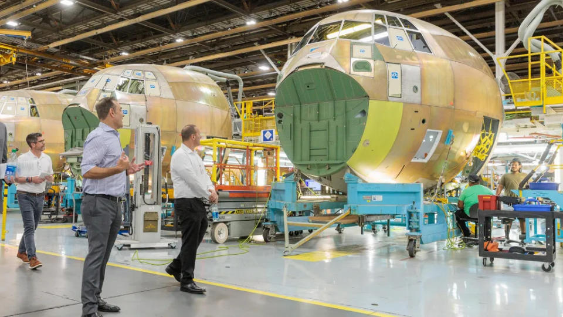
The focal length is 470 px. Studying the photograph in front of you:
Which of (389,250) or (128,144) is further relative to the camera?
(128,144)

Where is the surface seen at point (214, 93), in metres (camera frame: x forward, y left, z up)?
(15.51, 2.21, 2.15)

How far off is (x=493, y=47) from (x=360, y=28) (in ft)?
61.3

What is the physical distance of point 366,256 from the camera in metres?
8.95

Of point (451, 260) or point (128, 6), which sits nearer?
point (451, 260)

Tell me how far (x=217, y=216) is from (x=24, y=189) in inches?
176

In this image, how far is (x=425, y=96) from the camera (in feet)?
29.2

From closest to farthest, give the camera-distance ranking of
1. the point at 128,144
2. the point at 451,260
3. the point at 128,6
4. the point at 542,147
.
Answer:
the point at 451,260 → the point at 128,144 → the point at 128,6 → the point at 542,147

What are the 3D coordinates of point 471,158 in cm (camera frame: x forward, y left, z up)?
(1020, -411, -1)

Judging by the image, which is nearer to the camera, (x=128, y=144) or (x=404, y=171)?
(x=404, y=171)

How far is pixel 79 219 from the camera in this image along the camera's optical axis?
1734 cm

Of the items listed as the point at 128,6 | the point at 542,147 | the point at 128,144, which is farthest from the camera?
the point at 542,147

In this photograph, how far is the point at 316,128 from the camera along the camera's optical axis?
9438 millimetres

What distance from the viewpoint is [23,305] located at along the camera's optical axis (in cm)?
492

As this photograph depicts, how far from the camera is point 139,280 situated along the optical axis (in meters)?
6.36

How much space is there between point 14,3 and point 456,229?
1895cm

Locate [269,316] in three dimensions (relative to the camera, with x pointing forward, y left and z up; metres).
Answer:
(4.67, 0.12, -1.56)

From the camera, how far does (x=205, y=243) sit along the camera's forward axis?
10742 mm

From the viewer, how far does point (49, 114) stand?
2017cm

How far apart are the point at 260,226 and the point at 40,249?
490 cm

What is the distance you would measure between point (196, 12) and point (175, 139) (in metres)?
10.1

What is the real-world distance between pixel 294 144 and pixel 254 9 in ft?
37.7

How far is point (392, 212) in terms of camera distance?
869 centimetres
